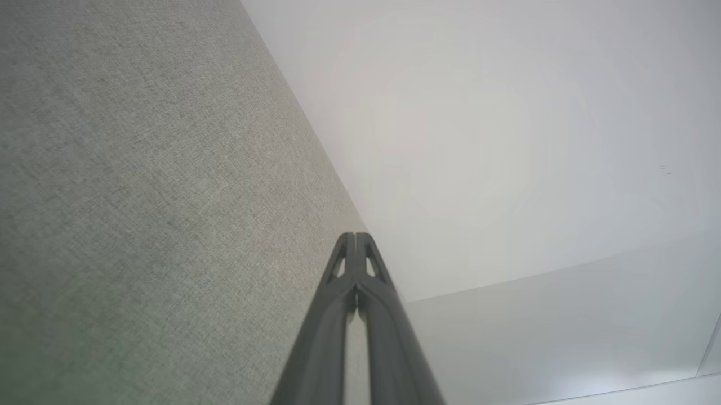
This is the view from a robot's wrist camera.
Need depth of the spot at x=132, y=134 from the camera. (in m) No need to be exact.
0.16 metres
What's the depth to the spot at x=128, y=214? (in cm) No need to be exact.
15 centimetres
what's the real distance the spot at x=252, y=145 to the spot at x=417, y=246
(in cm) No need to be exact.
61 centimetres
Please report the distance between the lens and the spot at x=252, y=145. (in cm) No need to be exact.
26 centimetres
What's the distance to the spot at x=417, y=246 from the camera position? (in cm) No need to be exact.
78 centimetres
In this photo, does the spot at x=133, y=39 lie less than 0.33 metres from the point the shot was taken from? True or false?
true
